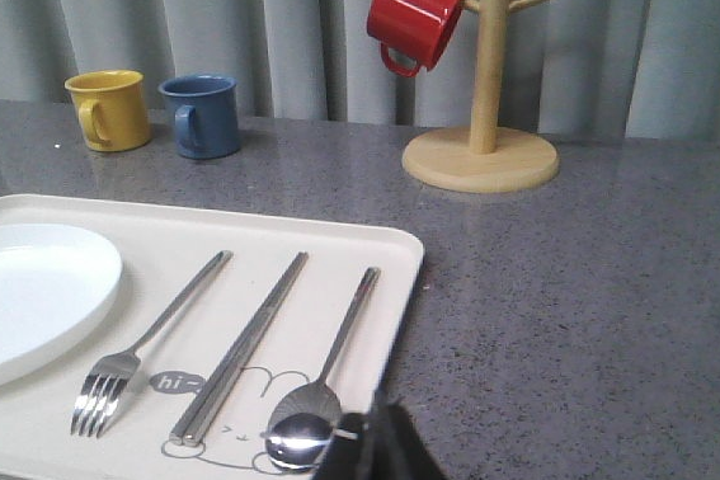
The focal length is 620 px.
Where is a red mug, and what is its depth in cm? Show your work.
Pixel: (414, 27)
Opposite edges: (373, 36), (450, 36)
Size in the image = 450 - 373 = 77 px
Actual size ≈ 6.7 cm
Depth = focal length × actual size / size in the image = 620 × 6.7 / 77 = 53.9 cm
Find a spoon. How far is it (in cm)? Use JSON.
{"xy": [301, 422], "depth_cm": 30.8}
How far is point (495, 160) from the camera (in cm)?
58.5
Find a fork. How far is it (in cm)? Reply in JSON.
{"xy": [109, 376], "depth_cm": 33.2}
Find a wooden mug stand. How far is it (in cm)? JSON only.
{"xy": [483, 158], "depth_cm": 59.1}
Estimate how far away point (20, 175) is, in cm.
60.8
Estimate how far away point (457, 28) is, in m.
0.658
